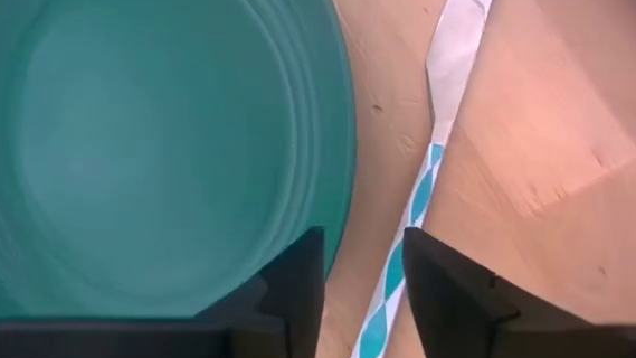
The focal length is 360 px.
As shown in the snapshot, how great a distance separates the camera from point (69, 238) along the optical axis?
0.670 ft

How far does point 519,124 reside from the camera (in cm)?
13.5

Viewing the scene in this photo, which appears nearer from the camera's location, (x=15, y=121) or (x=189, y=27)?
(x=189, y=27)

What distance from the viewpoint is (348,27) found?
0.152 meters

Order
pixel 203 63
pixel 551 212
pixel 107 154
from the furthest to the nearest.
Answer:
pixel 107 154 → pixel 203 63 → pixel 551 212

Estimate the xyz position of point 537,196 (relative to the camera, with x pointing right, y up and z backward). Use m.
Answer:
(0.084, -0.007, -0.135)

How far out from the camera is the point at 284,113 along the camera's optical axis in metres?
0.161

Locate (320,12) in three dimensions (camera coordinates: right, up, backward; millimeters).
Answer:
(1, 69, -150)

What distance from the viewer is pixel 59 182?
0.663 ft

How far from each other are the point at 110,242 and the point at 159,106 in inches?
3.06

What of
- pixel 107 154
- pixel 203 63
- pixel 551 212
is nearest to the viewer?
pixel 551 212

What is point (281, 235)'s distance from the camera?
16.4cm

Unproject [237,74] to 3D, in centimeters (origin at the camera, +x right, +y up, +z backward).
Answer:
(-3.6, 4.7, -16.6)

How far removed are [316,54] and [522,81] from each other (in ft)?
0.267

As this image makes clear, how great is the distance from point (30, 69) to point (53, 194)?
0.068 m

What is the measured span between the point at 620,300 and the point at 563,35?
100 millimetres

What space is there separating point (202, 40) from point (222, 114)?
35 mm

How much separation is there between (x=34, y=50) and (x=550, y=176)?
0.842ft

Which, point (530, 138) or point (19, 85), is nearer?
point (530, 138)

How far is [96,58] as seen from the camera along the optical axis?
0.188m

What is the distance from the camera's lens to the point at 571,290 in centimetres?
13.4

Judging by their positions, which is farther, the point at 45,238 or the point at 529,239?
the point at 45,238

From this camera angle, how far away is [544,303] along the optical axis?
0.061m
